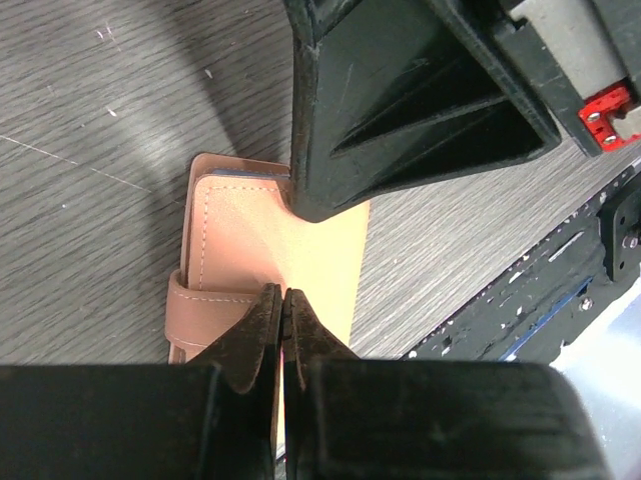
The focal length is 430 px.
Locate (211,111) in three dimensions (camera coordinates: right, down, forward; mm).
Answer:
(-38, -45, 148)

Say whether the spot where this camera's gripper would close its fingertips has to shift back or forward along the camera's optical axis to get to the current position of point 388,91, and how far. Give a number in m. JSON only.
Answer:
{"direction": "back", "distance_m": 0.045}

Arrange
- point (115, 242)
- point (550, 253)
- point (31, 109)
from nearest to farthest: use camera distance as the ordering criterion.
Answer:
point (31, 109), point (115, 242), point (550, 253)

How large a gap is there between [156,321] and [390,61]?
120mm

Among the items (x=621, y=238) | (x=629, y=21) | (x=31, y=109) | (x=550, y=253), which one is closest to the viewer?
(x=629, y=21)

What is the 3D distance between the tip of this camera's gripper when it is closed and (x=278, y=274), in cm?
0.7

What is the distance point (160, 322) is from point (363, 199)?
0.087 m

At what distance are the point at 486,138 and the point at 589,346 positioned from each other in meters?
0.324

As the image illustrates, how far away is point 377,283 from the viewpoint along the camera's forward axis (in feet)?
0.706

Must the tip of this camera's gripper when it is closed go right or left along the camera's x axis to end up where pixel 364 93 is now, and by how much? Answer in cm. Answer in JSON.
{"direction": "right", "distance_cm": 2.4}

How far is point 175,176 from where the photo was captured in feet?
0.481

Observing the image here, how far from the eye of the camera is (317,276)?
0.161 metres

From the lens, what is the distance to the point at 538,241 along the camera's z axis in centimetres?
28.9

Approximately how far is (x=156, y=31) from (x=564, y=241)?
0.932 ft

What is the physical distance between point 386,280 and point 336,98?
0.429 feet

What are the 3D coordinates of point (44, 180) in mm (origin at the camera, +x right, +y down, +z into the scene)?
(-84, -18, 125)

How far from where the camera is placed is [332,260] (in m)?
0.162

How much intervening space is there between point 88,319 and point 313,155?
0.315 ft

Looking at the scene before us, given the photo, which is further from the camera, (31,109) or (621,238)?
(621,238)

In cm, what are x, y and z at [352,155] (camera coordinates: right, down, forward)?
(0.8, -2.3, 12.1)

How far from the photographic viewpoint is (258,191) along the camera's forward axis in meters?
0.140

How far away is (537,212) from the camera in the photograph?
10.86 inches

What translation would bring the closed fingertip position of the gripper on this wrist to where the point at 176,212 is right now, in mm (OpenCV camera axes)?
(-37, -29, 2)

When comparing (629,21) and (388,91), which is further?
(388,91)

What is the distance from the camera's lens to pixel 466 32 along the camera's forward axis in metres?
0.075

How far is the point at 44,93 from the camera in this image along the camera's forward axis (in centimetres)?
11.9

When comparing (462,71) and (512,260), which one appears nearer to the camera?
(462,71)
